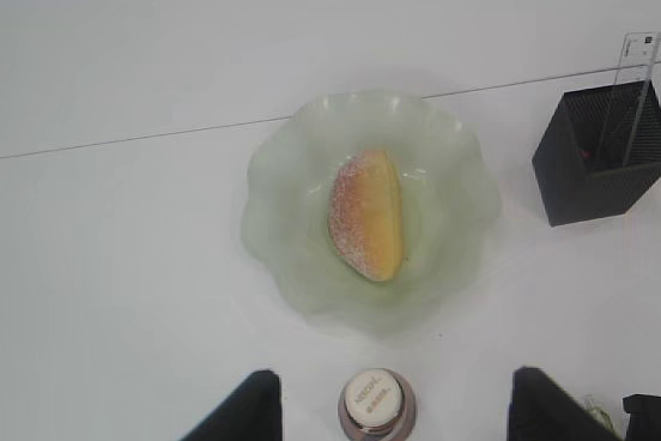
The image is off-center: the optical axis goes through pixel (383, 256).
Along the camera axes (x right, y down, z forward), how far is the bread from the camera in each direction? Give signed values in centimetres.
-1.5, -4.8, 48.7
